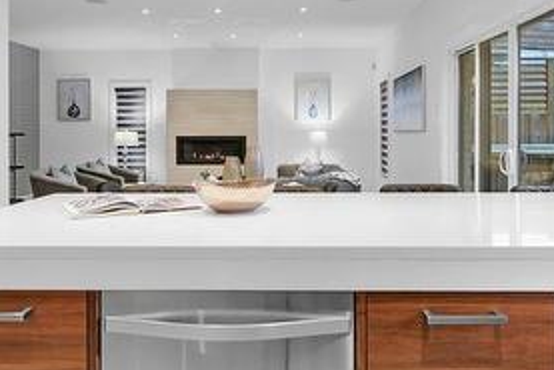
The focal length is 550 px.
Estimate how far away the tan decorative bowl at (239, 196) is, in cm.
163.6
